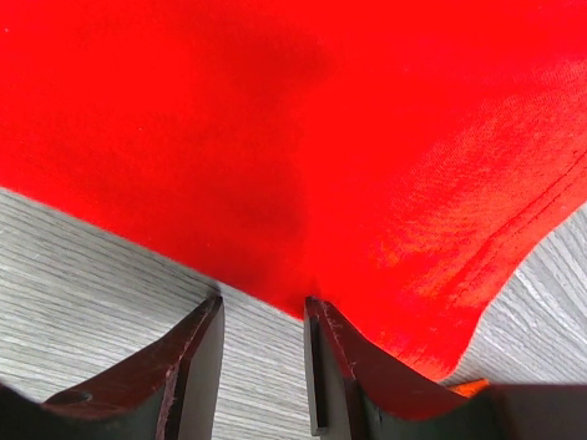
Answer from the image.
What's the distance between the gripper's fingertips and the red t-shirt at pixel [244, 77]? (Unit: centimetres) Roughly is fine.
Roughly 7 cm.
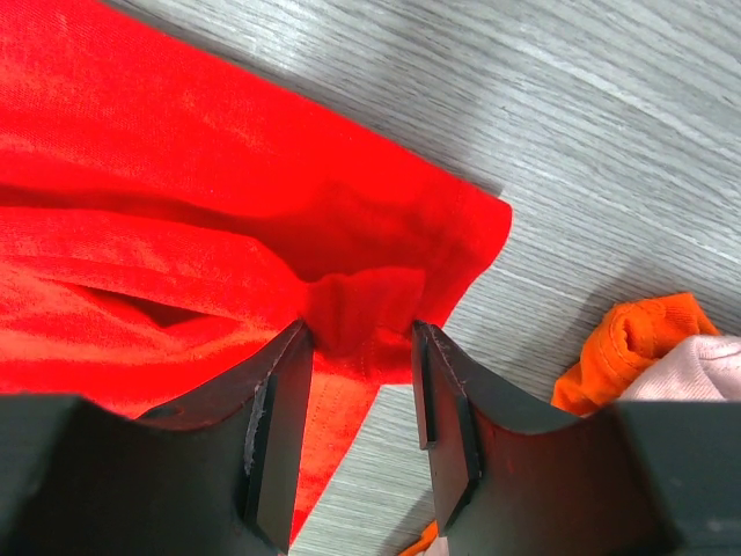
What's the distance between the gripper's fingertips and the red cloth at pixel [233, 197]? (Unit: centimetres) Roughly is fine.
Roughly 6 cm.
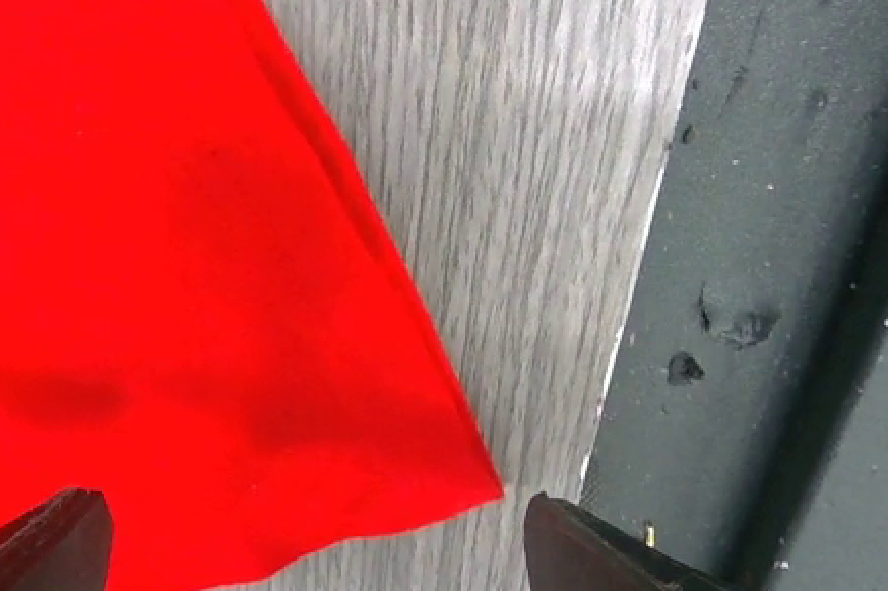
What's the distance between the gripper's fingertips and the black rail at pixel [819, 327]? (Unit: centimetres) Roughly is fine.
Roughly 10 cm.
